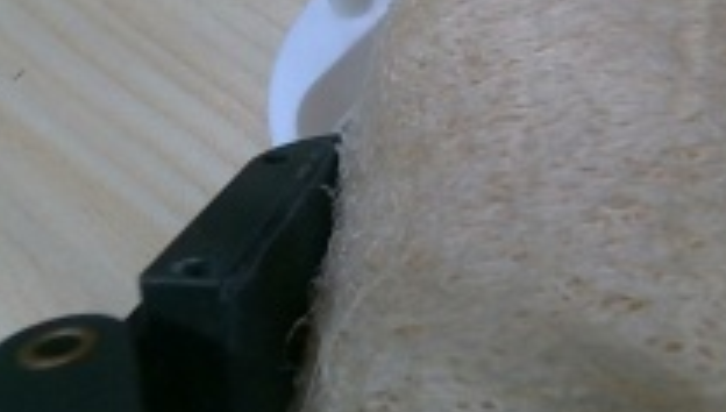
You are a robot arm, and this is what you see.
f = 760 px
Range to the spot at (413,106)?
Approximately 0.076 m.
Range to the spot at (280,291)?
Approximately 0.076 m.
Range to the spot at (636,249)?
Approximately 0.060 m.
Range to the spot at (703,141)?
Approximately 0.063 m.
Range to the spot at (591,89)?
Approximately 0.067 m.
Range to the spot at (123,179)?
Approximately 0.144 m.
